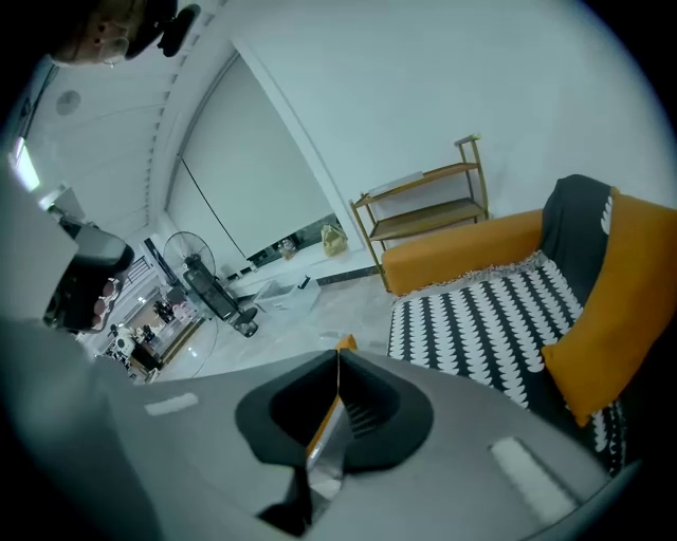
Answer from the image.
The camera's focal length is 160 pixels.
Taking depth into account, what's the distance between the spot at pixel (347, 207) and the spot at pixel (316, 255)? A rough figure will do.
2 feet
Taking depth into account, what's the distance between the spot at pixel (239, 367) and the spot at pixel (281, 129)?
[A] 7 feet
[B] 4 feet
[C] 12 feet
A
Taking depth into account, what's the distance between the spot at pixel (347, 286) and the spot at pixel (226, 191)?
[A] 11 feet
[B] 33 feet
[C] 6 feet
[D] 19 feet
C
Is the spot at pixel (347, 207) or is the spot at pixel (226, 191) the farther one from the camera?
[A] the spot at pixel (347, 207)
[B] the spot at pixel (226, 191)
B
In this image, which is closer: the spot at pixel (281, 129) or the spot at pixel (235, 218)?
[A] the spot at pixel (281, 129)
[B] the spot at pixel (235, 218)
A
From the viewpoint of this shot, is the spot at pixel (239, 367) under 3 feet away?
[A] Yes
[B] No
B
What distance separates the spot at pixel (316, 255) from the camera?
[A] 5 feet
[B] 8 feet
A
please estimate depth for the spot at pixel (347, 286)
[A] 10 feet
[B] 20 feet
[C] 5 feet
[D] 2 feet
C
